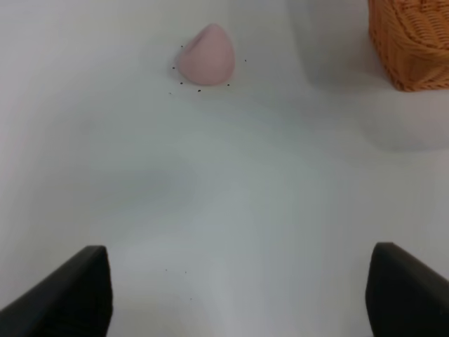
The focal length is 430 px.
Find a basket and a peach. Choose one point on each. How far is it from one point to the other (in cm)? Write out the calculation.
Basket: at (413, 43), depth ≈ 38.6 cm
Peach: at (208, 55), depth ≈ 45.4 cm
Difference across the image ≈ 18.7 cm
Depth difference = 45.4 - 38.6 = 6.8 cm
Straight-line distance = sqrt(difference across the image^2 + depth difference^2) = sqrt(18.7^2 + 6.8^2) = 19.9 cm
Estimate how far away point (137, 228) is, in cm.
38.4
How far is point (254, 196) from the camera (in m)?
0.404
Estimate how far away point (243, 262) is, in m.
0.368
